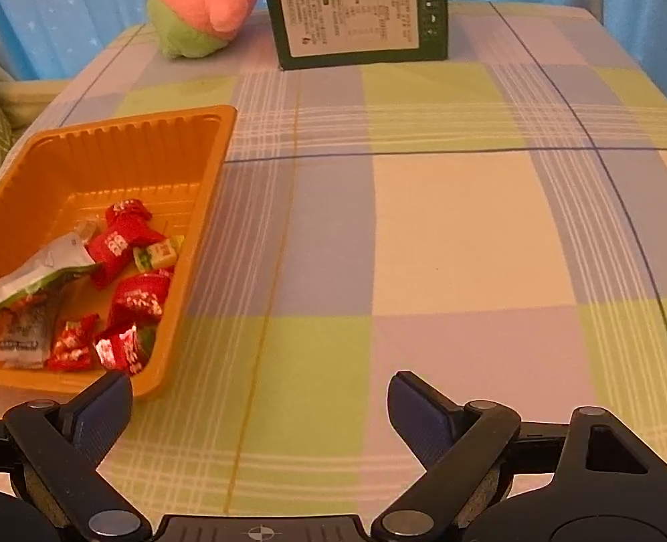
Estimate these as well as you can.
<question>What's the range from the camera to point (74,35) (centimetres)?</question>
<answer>111.6 centimetres</answer>
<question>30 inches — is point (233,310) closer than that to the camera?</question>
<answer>Yes</answer>
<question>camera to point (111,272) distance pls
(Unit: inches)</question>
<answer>14.4 inches</answer>
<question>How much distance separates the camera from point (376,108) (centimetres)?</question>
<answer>49.5 centimetres</answer>
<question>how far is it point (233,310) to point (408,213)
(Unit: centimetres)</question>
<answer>15.7 centimetres</answer>
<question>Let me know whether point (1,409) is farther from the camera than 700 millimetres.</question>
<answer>No</answer>
